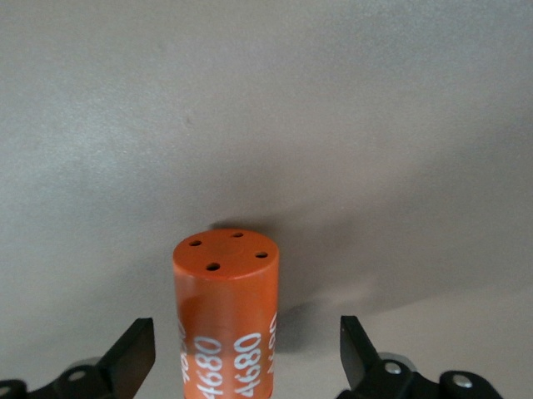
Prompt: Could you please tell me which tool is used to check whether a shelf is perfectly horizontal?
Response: A spirit level

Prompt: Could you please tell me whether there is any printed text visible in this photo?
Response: Yes, there are white printed digits visible.

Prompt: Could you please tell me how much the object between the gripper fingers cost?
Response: I'm sorry, but the photo can't tell me its price.

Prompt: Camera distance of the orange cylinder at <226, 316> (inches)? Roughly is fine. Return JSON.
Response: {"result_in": 5}

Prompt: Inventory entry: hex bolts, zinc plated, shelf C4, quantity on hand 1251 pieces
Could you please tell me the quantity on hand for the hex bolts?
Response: 1251 pieces

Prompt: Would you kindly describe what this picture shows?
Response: An orange cylinder with small dark holes in its top and white numbers on its side stands on a plain greyish surface, between two black gripper fingers.

